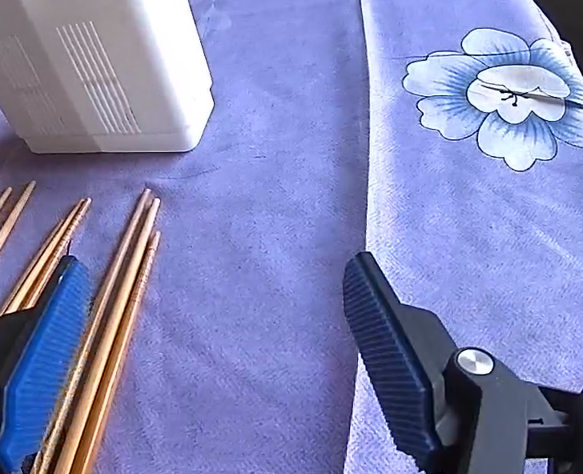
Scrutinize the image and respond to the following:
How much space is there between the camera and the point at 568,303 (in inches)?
7.34

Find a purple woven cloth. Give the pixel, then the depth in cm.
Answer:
(295, 259), 22.5 cm

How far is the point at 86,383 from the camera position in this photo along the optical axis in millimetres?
193

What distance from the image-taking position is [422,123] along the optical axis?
0.268 meters

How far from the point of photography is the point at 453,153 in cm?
25.0

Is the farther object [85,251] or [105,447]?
[85,251]

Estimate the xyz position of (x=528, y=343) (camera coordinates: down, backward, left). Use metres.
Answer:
(0.046, -0.180, -0.096)

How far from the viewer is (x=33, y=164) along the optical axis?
0.978 feet

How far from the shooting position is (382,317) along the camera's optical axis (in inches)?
3.92

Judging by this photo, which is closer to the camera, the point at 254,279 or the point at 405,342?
the point at 405,342

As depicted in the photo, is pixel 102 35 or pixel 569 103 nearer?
pixel 102 35

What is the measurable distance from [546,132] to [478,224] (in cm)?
8.0

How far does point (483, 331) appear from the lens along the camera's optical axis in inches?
7.40

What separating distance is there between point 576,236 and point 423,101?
0.406ft

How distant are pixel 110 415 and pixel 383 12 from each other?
0.332 meters

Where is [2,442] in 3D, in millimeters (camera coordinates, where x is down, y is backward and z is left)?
(36, -65, 44)

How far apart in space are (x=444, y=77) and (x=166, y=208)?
7.37 inches

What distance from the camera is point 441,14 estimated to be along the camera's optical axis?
338 mm
